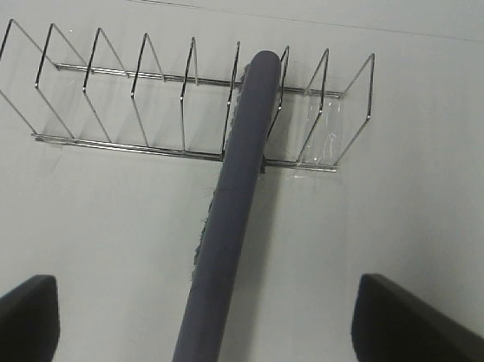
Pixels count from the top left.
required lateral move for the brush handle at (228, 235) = right
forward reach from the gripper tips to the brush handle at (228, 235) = 161 mm
